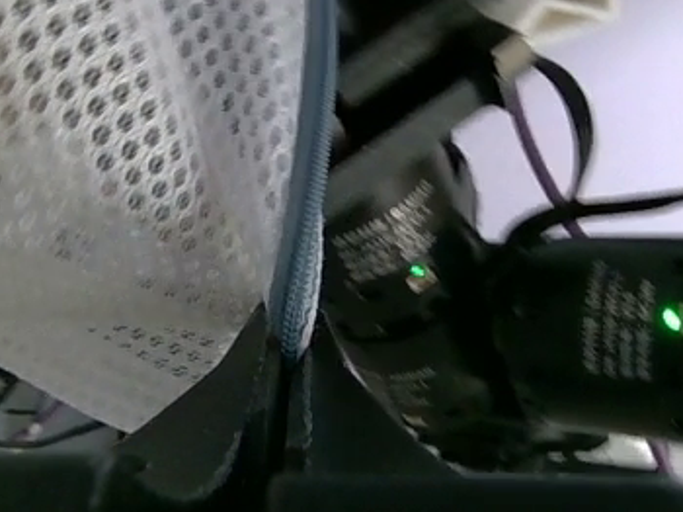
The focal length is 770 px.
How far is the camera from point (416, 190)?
0.201m

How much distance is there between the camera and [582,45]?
2.502 feet

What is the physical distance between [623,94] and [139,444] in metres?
0.789

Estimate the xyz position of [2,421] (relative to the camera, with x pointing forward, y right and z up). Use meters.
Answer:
(0.526, -0.235, -0.114)

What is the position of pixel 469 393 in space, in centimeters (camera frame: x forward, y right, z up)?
(23.9, 3.9, -4.2)

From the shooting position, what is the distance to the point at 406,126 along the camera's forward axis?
0.580 ft

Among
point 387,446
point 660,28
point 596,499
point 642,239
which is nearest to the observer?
point 596,499

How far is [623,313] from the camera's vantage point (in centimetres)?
19.6

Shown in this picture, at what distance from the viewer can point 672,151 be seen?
80.8 cm

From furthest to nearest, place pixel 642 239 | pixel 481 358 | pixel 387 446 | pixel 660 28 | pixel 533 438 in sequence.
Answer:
pixel 660 28 → pixel 533 438 → pixel 481 358 → pixel 642 239 → pixel 387 446

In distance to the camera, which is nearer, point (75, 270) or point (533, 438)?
point (75, 270)

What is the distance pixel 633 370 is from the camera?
0.637 feet

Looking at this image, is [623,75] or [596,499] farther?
[623,75]

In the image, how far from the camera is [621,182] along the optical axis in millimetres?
824

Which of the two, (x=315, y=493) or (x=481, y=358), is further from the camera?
(x=481, y=358)

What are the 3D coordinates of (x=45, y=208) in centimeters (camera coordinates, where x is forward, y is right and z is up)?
(12.2, -4.8, 0.8)

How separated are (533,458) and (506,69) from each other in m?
0.159

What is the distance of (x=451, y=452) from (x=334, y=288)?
8.9cm

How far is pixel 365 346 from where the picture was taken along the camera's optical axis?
22.8 centimetres

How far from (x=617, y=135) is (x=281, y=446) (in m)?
0.791

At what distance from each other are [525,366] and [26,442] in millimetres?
449

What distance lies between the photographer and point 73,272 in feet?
0.432

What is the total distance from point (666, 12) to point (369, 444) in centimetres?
77.8
